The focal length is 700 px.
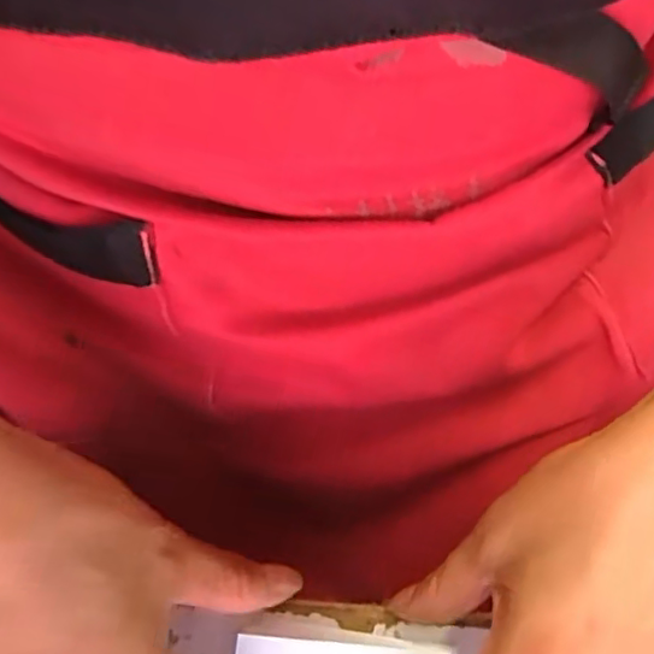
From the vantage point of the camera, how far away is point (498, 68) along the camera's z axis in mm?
238

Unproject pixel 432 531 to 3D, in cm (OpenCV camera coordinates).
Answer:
(5.9, 11.0, 36.8)

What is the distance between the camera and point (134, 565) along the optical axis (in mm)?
218

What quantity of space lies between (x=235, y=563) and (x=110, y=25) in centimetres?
17.5

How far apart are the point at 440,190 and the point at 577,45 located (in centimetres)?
7.2

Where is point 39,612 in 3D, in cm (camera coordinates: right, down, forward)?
(-7.7, 7.8, 19.9)

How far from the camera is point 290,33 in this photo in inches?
7.66

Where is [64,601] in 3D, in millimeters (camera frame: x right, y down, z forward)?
(-71, 76, 202)

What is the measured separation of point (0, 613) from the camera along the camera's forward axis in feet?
0.656

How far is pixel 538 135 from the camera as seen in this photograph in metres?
0.281

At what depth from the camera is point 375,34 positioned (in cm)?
20.7

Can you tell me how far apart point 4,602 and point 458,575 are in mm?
139

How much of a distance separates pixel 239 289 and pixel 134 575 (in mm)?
114

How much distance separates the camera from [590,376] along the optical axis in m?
0.331

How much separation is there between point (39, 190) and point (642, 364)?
27.9 centimetres

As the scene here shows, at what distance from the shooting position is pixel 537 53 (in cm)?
22.9

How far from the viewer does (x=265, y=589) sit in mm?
259
